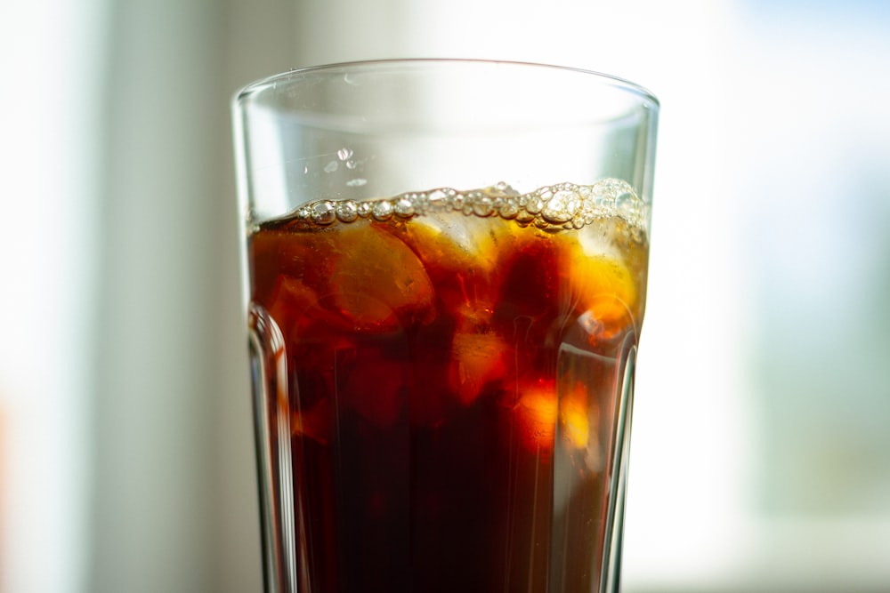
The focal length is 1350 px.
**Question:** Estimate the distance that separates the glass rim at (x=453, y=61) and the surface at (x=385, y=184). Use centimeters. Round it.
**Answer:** 3 cm

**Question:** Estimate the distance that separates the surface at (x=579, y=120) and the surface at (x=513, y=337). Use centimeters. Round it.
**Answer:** 5 cm

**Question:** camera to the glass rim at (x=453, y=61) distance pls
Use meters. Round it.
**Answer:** 0.26 m

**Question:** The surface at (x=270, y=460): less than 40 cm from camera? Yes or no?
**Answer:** yes

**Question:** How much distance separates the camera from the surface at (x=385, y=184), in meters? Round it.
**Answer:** 0.27 m

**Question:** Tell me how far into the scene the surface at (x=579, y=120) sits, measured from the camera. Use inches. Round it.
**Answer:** 11 in

